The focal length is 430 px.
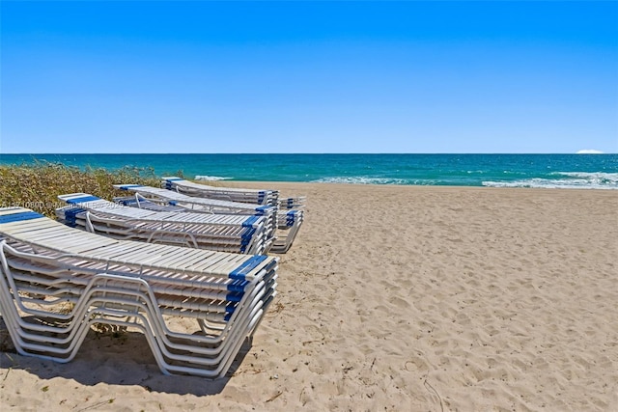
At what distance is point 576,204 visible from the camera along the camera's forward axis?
12039 millimetres

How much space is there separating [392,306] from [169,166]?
1922 inches

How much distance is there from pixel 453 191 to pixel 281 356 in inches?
558

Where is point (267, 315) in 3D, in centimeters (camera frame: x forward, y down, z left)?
(387, 98, 36)

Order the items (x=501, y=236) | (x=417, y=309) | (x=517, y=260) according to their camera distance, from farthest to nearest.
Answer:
(x=501, y=236), (x=517, y=260), (x=417, y=309)

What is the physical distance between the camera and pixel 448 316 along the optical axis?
3.99m

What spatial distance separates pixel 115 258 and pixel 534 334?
340 cm

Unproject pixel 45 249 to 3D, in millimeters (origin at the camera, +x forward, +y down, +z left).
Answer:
(3002, 300, 1816)

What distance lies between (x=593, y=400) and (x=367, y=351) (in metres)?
1.48

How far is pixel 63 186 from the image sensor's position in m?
7.12

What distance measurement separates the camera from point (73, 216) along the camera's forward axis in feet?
16.2

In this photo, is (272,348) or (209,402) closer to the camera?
(209,402)

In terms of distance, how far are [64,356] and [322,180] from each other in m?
26.1

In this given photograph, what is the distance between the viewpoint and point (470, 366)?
3.15m

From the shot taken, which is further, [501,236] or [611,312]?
[501,236]

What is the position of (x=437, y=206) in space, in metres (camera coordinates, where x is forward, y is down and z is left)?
(10.96, 0.02, -3.25)

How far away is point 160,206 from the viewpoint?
247 inches

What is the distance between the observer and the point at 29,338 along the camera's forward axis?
2.90 meters

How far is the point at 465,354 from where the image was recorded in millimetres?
3312

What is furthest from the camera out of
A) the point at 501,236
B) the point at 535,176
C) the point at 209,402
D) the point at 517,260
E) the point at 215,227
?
the point at 535,176

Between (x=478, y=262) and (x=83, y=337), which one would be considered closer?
(x=83, y=337)

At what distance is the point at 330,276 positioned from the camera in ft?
16.7

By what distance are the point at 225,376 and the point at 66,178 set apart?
6124 millimetres
